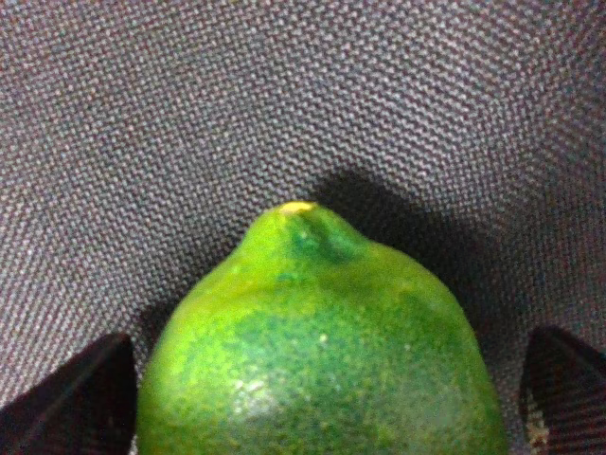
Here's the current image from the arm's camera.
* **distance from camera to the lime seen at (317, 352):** 7.4 cm.
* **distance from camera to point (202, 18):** 11.1 cm.
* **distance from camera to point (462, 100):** 11.3 cm.
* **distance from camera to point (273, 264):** 8.5 cm.
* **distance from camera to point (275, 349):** 7.4 cm.
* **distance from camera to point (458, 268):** 12.4 cm.
